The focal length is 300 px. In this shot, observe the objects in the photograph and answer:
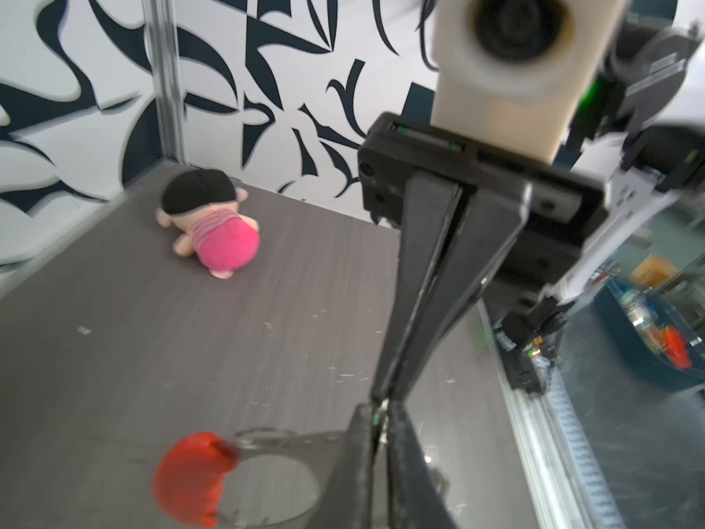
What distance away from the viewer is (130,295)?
444mm

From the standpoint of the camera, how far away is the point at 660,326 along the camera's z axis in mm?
649

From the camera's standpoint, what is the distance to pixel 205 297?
1.544ft

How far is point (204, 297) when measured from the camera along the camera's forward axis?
1.542 ft

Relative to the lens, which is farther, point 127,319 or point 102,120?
point 102,120

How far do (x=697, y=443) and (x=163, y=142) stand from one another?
1222 millimetres

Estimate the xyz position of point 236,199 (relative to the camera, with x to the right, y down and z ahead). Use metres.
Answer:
(-0.205, -0.111, 0.548)

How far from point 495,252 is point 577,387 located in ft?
2.017

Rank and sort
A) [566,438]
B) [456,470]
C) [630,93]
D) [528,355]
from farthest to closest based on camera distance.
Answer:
[528,355]
[566,438]
[456,470]
[630,93]

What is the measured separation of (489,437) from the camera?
42.6cm

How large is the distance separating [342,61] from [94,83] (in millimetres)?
409

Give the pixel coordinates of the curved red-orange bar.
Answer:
[190,476]

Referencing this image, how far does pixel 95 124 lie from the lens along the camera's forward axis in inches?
20.39

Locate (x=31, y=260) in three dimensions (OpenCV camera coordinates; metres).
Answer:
(-0.449, -0.006, 0.462)

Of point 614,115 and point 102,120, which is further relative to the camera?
point 102,120

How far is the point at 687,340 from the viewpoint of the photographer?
2.041 ft

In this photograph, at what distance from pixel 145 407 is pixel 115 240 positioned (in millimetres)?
273

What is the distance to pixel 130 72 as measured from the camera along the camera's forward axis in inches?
21.87
